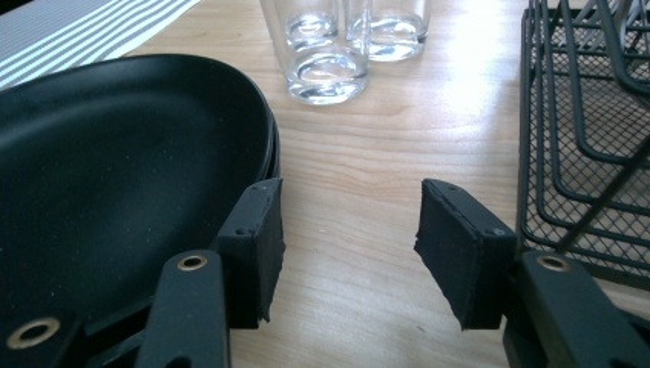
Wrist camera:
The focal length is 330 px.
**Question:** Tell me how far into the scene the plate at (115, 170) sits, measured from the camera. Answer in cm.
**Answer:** 19.1cm.

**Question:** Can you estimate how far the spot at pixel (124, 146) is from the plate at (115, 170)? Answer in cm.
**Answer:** 1.7cm.

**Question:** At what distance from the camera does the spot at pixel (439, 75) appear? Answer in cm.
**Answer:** 24.6cm.

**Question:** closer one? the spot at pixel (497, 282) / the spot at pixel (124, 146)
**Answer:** The spot at pixel (497, 282).

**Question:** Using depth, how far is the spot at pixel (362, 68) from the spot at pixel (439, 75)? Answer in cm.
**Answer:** 6.2cm.

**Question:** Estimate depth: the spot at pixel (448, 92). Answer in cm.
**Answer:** 23.2cm.

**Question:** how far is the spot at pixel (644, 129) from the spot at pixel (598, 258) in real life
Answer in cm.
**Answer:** 10.3cm.

